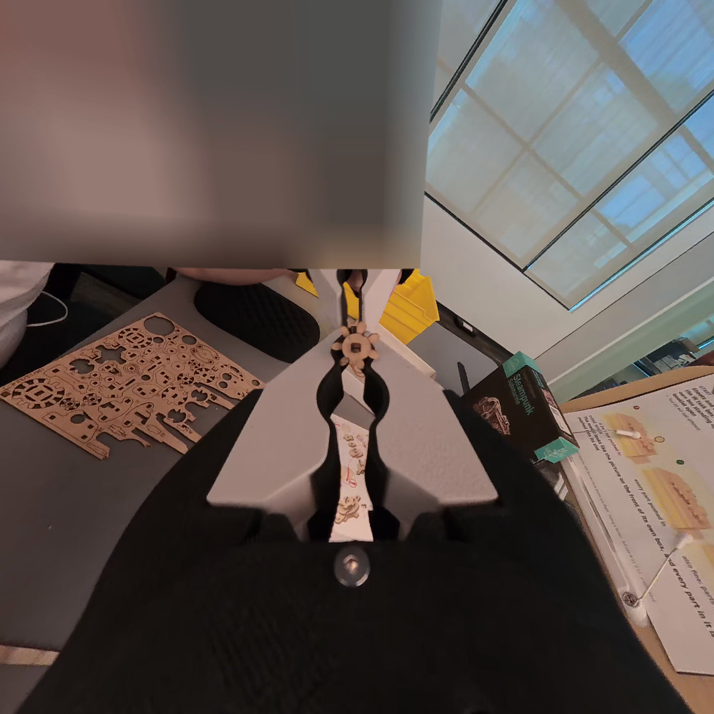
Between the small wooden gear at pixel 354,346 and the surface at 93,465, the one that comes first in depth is the small wooden gear at pixel 354,346.
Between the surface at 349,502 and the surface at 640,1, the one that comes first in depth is the surface at 349,502.
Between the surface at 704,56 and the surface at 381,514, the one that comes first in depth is the surface at 381,514.
